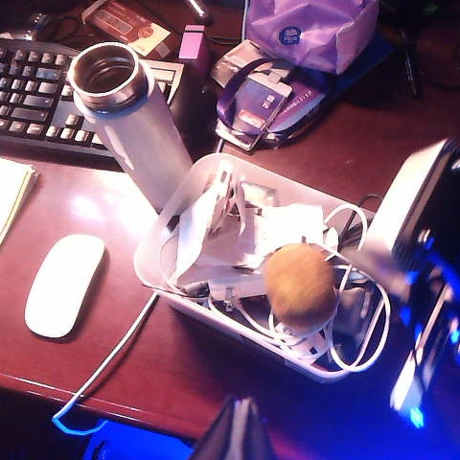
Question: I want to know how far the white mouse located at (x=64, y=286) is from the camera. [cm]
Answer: 47.1 cm or so.

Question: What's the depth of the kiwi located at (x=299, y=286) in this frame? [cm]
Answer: Maybe 35.5 cm.

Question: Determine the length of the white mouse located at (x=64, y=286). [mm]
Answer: I'd guess 117 mm.

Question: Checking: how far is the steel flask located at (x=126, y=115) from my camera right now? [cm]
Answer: About 34.7 cm from the camera.

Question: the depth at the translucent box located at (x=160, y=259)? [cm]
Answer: It's roughly 42.1 cm from the lens.

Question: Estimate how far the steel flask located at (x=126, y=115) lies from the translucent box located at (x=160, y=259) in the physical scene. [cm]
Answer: Roughly 14.1 cm in a straight line.

